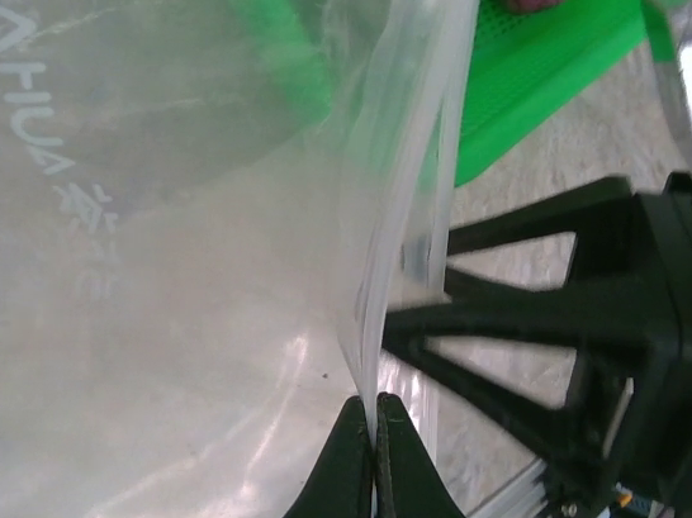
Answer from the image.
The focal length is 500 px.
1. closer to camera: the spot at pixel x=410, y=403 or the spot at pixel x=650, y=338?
the spot at pixel x=650, y=338
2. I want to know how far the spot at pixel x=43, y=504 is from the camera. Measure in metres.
0.247 meters
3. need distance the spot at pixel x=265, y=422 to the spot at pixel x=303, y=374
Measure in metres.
0.036 meters
